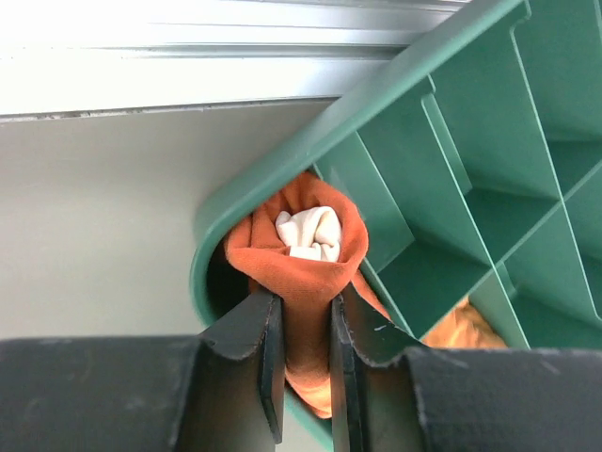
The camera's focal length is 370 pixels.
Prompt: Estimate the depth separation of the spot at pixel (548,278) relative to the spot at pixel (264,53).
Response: 70mm.

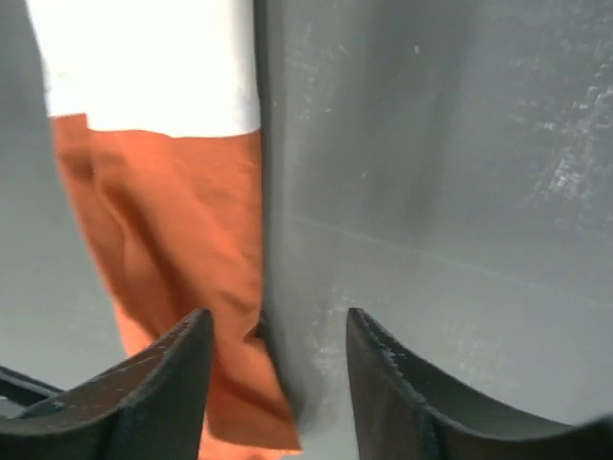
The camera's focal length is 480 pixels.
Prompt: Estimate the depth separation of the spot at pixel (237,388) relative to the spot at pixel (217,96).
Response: 66mm.

